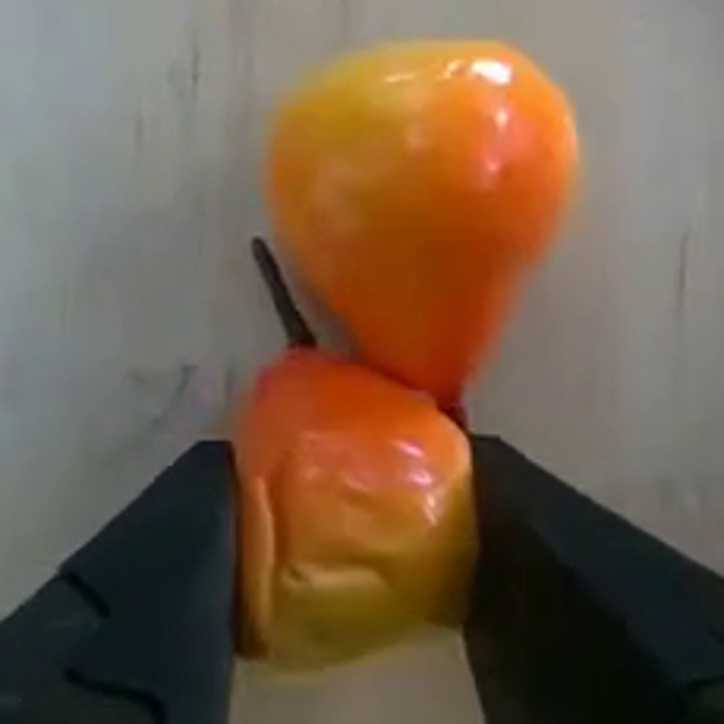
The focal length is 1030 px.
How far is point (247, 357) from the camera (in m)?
0.12
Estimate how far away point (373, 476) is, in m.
0.09
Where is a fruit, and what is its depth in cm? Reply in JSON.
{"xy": [423, 133], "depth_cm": 9.4}
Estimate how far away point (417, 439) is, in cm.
9.5
